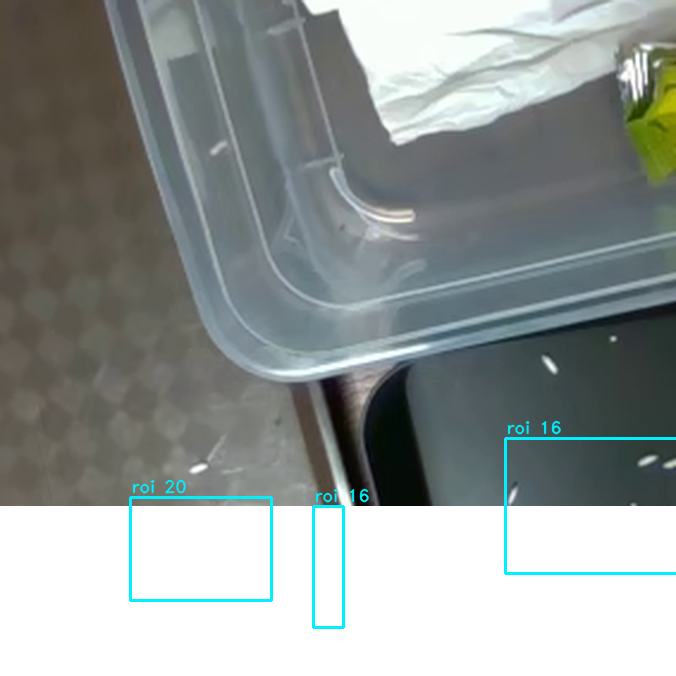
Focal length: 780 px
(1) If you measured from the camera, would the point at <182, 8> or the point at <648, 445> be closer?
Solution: the point at <182, 8>
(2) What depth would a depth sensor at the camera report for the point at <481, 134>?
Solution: around 0.244 meters
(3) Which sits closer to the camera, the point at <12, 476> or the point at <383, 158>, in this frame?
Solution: the point at <383, 158>
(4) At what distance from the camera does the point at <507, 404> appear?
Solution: around 0.263 meters
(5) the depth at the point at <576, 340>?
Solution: around 0.256 meters
